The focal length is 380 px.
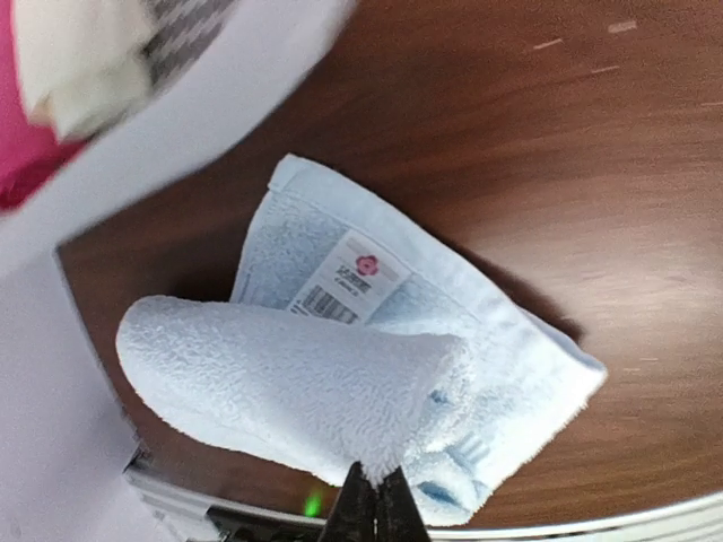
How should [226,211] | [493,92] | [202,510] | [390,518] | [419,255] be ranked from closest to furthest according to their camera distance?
[390,518]
[493,92]
[419,255]
[226,211]
[202,510]

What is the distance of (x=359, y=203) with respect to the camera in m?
0.15

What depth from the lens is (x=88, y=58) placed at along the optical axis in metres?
0.10

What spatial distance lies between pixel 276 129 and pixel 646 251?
16.5 centimetres

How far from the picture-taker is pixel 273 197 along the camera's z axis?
163 mm

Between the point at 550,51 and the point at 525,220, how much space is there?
6.7cm

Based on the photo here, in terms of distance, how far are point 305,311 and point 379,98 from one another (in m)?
0.10

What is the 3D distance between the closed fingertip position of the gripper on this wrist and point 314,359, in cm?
4.0

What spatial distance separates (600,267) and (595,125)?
0.187ft

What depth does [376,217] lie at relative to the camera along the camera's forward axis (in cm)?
15.3

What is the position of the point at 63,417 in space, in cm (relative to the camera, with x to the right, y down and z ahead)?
(-28.7, 12.6, 26.0)

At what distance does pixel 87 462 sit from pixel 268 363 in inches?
13.06

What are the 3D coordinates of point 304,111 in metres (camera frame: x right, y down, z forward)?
(-0.027, -0.071, 0.145)

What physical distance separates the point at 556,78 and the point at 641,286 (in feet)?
0.30

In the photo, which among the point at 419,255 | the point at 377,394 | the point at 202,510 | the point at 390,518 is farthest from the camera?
the point at 202,510

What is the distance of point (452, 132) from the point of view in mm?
134

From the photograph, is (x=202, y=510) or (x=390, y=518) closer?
(x=390, y=518)

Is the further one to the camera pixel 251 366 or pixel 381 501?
pixel 251 366

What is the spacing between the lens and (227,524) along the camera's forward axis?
0.29 m

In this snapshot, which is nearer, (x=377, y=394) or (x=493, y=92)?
(x=377, y=394)

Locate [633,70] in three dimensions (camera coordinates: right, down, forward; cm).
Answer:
(9.9, -8.0, 10.5)

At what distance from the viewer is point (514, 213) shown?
0.458 feet

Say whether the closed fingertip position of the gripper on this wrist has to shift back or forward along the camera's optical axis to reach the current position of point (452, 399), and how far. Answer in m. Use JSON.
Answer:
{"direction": "forward", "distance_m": 0.021}

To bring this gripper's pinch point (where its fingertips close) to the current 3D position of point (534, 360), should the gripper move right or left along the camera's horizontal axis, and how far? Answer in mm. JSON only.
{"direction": "right", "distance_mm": 68}

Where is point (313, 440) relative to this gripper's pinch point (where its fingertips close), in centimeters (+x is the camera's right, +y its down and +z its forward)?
(-1.7, -1.0, 0.4)

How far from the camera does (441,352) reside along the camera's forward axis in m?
0.11

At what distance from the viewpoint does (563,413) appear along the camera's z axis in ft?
0.50
